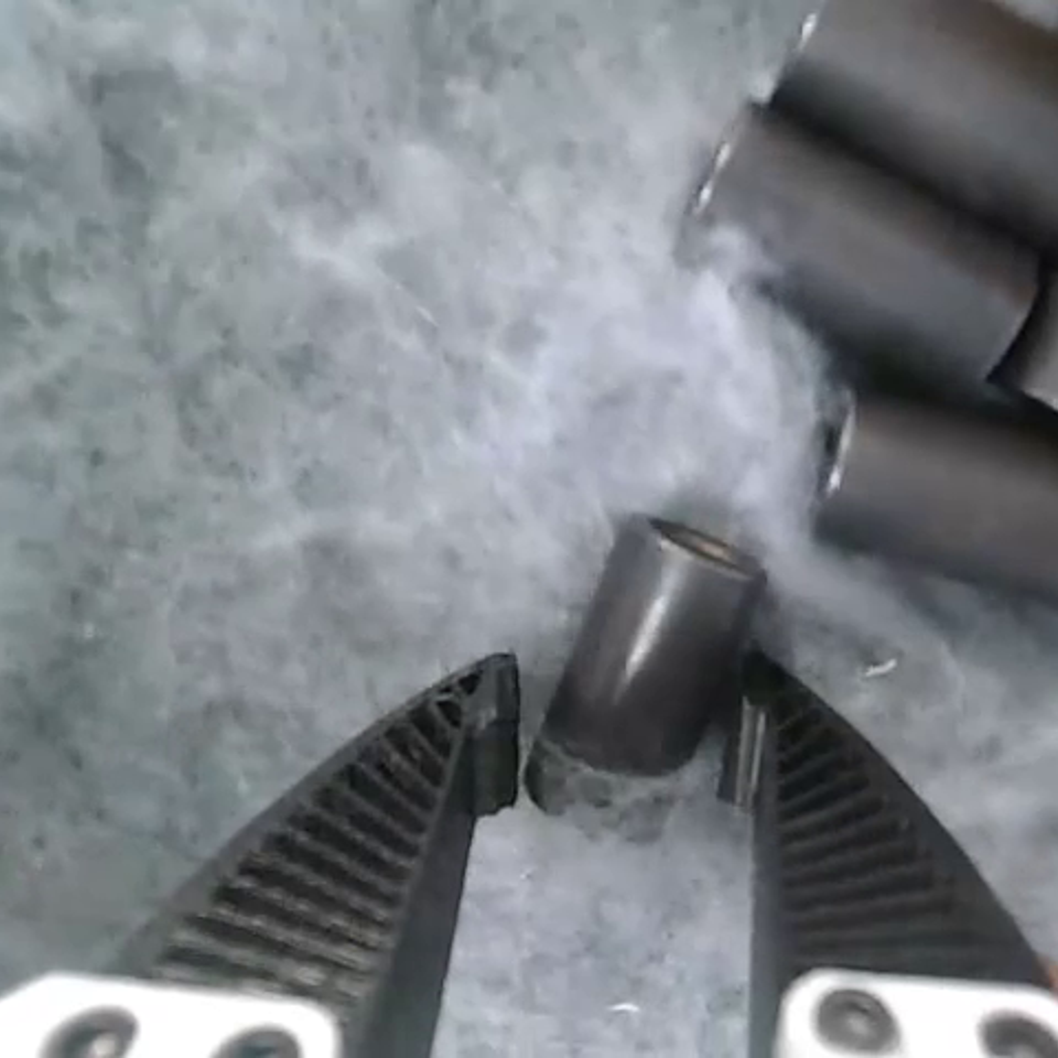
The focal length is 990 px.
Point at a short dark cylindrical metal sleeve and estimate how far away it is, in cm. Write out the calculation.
Pixel: (975, 497)
Edges: (975, 580), (1013, 423)
Span in pixels = sqrt((1013 - 975)^2 + (580 - 423)^2) = 162 px
Actual span: about 1.8 cm
Distance = focal length * actual span / span in pixels = 990 * 1.8 / 162 = 11.0 cm
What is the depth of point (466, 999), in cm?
13.8
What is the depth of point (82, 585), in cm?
13.2
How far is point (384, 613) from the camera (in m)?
0.130
